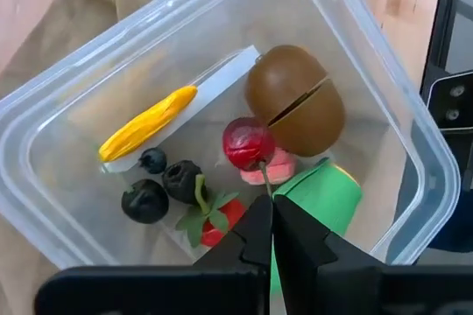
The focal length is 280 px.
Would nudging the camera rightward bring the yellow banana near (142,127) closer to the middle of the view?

No.

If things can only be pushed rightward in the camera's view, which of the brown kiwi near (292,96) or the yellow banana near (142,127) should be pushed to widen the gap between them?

The brown kiwi.

